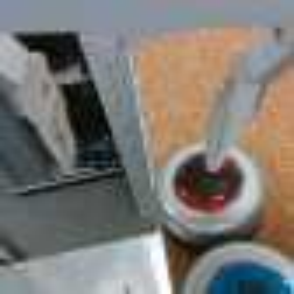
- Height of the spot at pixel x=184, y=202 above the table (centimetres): 4.0
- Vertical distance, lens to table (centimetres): 23.2
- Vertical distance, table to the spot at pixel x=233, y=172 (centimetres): 4.2
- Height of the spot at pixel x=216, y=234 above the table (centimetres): 3.1
